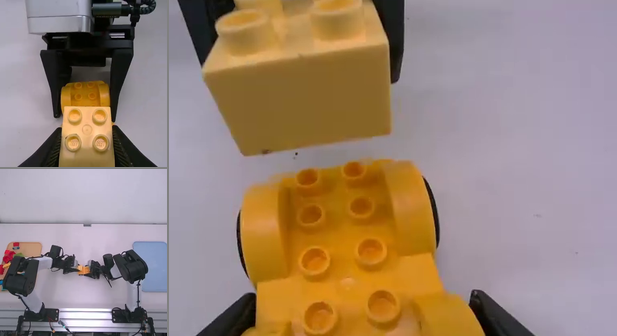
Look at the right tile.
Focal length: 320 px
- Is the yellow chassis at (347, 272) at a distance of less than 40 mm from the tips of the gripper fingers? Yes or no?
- yes
